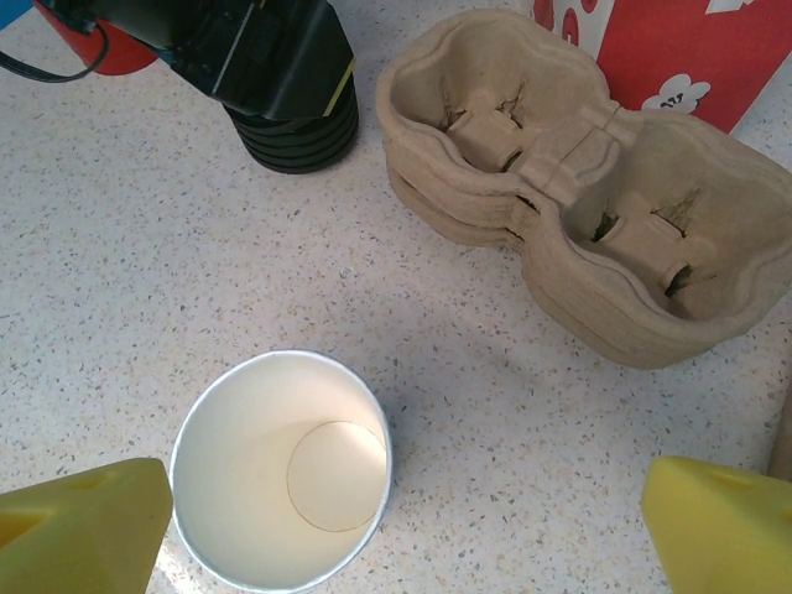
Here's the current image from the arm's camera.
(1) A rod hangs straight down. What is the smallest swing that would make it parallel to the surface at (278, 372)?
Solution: 5°.
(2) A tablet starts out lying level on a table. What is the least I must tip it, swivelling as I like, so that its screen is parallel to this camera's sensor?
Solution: 23°.
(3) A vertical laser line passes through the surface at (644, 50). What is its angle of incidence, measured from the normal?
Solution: 86°.
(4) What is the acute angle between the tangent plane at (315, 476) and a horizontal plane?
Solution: 1°.
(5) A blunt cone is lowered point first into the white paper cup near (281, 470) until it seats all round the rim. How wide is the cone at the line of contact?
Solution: 7.7 cm.
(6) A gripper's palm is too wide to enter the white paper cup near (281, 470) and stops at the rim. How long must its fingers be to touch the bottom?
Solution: 11.0 cm.
